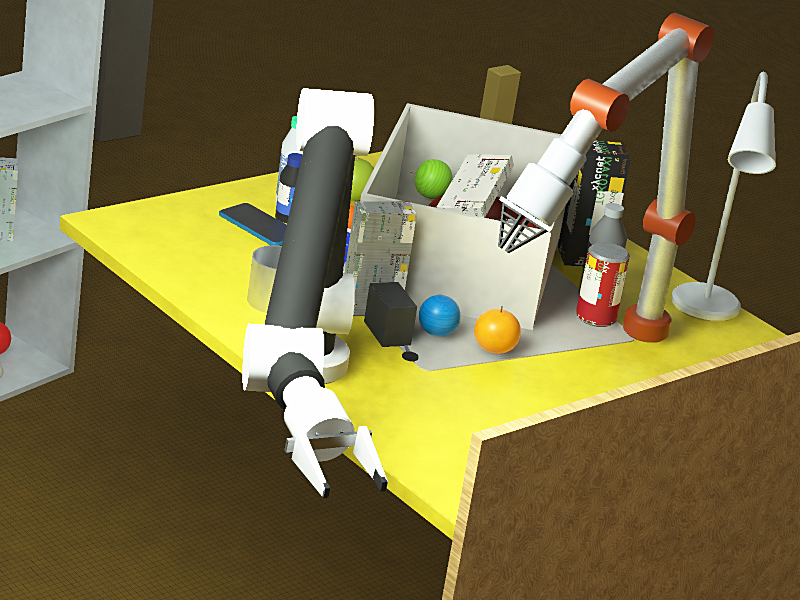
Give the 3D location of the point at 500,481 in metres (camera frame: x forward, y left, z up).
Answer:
(2.943, -0.133, -0.240)

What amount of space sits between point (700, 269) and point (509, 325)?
7.602 ft

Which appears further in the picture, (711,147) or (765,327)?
(711,147)

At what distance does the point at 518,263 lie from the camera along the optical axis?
11.310ft

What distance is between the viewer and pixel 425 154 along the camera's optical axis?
12.550 ft

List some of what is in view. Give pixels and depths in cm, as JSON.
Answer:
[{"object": "box", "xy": [390, 314], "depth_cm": 334.9}]

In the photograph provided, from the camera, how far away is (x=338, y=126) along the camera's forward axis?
3138 millimetres

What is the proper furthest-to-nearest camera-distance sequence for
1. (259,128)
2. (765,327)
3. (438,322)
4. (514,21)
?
(514,21) → (259,128) → (765,327) → (438,322)

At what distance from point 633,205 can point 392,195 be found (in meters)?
2.192

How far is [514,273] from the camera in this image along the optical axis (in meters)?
3.456

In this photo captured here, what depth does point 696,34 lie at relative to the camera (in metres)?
3.215

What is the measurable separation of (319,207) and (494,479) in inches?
17.90

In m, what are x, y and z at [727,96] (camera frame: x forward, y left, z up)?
(6.714, -0.990, 0.615)

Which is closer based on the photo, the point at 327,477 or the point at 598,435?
the point at 598,435

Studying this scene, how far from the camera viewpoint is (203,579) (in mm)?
4122

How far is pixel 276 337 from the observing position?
9.668ft

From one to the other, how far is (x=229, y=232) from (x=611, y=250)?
632 millimetres

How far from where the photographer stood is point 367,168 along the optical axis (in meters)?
3.799
